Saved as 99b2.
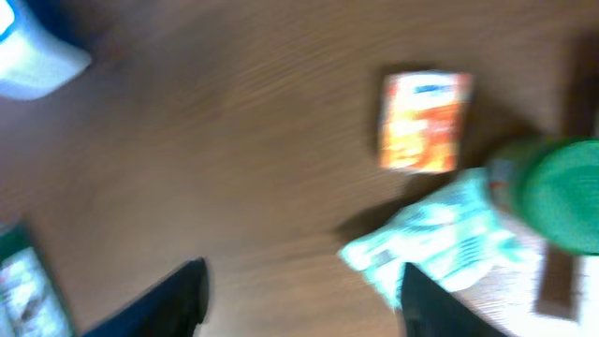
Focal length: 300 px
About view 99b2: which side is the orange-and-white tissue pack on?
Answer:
Right
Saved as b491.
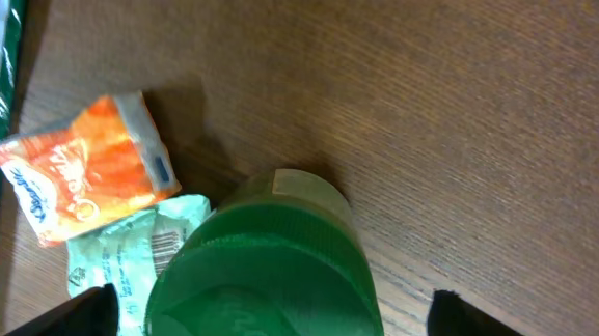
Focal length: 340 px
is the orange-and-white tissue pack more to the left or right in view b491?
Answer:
Left
